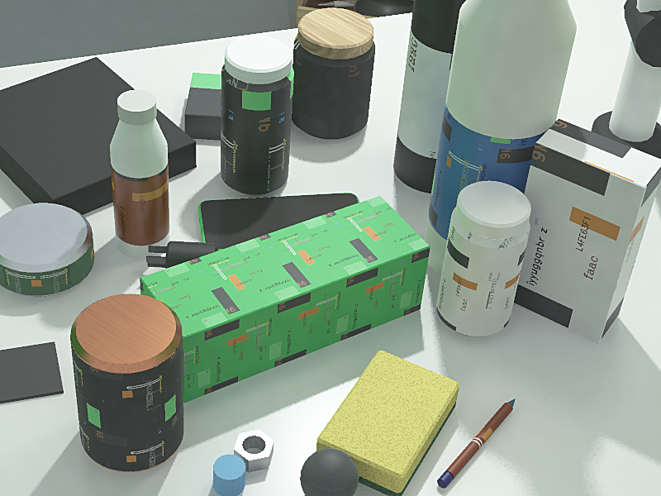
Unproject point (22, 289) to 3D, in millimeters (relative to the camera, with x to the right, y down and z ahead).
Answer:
(-246, 33, 983)

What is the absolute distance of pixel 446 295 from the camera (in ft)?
3.202

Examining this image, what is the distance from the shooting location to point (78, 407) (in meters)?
0.848

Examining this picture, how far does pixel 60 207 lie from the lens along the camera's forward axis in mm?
1024

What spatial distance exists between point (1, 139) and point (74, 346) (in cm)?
35.5

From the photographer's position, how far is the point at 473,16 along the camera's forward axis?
0.898 metres

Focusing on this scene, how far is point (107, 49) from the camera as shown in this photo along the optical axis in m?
2.791

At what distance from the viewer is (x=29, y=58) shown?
274.2 cm

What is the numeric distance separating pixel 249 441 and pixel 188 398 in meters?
0.063

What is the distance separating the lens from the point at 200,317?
2.914 feet

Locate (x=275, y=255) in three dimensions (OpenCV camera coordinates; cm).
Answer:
(-4.2, 0.5, 94.5)

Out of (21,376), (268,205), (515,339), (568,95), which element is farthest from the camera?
(568,95)

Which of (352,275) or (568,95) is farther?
(568,95)

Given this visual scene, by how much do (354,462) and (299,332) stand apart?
0.124m

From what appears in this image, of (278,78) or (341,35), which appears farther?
(341,35)

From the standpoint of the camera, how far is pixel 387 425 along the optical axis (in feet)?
2.888

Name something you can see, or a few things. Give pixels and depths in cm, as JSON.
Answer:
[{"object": "cap", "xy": [229, 475], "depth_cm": 84.5}, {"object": "jar", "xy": [483, 258], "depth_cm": 93.0}]

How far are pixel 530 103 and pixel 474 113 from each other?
4.3cm
